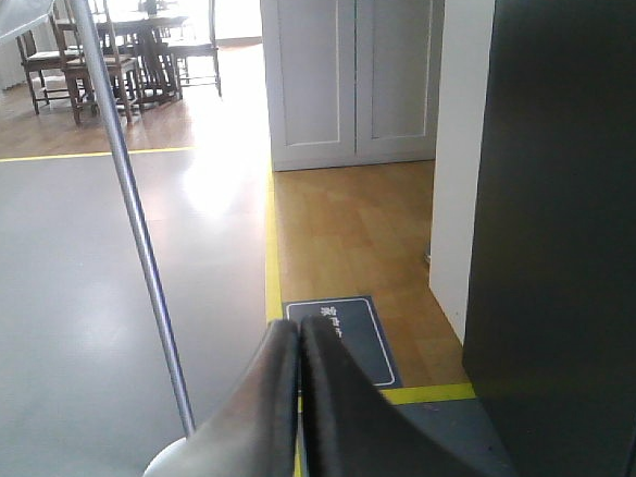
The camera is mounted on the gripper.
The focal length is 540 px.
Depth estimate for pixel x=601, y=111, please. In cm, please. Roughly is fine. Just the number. 77
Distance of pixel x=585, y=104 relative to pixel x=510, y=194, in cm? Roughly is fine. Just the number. 30
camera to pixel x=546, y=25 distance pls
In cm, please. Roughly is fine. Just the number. 90
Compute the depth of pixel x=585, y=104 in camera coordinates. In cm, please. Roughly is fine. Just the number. 81
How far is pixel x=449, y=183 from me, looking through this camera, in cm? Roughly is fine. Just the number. 158
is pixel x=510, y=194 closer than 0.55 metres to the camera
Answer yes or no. No.
